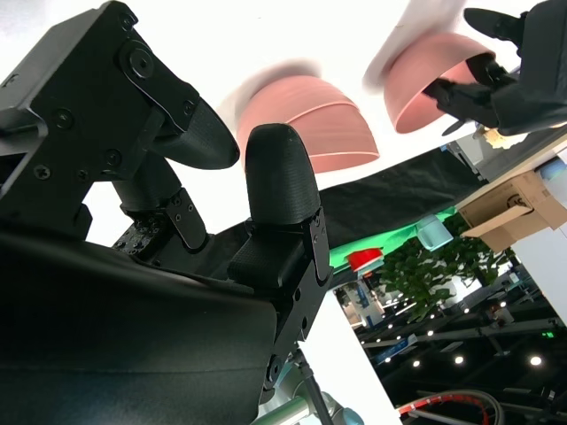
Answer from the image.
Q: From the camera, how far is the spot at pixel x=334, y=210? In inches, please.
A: ~36.6 inches.
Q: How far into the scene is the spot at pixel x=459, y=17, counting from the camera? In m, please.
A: ~0.360 metres.
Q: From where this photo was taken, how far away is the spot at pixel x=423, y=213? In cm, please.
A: ~95.7 centimetres.
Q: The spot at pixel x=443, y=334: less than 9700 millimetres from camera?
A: Yes.
